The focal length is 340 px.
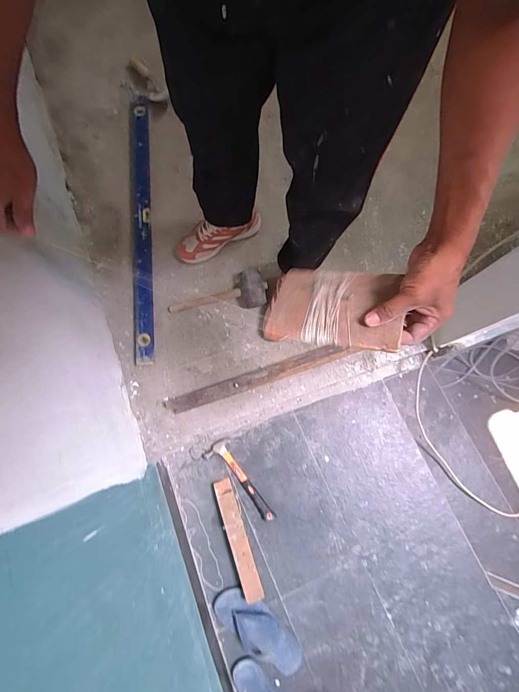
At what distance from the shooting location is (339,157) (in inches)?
21.55

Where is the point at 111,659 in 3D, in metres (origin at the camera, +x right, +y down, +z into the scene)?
(-0.229, 0.483, 0.521)

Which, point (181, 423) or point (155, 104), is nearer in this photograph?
point (181, 423)

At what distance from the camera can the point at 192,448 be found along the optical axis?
1098 millimetres

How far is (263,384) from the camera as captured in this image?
0.98m

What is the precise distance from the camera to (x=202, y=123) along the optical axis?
2.157ft

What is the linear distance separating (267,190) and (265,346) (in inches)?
21.67

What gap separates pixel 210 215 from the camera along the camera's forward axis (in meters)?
0.97

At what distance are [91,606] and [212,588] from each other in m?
0.59

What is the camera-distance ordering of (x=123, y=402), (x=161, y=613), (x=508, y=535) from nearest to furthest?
(x=161, y=613) → (x=123, y=402) → (x=508, y=535)

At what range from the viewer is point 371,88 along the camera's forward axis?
1.488ft

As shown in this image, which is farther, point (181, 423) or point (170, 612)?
point (181, 423)

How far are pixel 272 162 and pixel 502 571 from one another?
162.2 centimetres

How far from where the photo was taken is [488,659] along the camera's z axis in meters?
0.97

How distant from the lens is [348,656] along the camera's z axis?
38.39 inches

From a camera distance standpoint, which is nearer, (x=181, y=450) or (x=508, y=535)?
(x=181, y=450)

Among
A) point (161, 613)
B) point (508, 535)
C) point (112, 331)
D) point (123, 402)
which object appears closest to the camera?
point (161, 613)

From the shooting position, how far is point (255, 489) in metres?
1.06

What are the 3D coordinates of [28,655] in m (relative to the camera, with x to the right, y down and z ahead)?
(-0.263, 0.353, 0.386)

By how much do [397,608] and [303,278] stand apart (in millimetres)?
1057

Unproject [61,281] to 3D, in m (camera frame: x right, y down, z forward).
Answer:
(-0.478, -0.155, 0.817)

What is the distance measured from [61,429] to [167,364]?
441mm

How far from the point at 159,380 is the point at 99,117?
0.98 m
